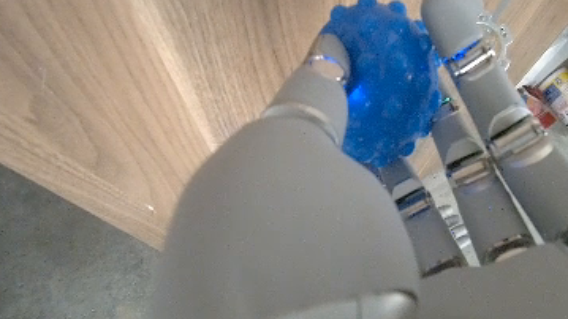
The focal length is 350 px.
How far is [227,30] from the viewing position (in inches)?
9.40

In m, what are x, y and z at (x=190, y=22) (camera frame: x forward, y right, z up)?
(0.224, -0.051, 0.072)

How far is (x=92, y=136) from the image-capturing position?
10.43 inches

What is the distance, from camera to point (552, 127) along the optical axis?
1052 millimetres

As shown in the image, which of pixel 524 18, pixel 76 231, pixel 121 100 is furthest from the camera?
pixel 76 231

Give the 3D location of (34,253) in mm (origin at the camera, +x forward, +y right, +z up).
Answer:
(1029, -609, -223)

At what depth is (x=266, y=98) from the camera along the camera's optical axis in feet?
1.033

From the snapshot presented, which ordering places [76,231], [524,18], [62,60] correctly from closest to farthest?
[62,60]
[524,18]
[76,231]

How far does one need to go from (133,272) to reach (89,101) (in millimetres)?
848

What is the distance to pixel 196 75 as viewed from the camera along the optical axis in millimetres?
260

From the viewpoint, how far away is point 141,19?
0.211 meters

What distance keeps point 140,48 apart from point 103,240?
92.3 centimetres

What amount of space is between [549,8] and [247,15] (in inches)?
18.51

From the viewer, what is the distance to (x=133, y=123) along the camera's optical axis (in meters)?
0.271

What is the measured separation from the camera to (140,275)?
985mm

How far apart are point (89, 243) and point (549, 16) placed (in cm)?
112.5

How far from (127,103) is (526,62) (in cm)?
66.2

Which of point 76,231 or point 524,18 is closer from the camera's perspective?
point 524,18

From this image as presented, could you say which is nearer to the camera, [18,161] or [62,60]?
[62,60]

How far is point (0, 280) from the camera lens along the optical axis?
3.315 ft

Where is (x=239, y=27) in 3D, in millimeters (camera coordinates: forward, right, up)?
(241, -25, 77)

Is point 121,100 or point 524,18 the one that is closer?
point 121,100

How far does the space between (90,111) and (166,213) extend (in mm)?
173
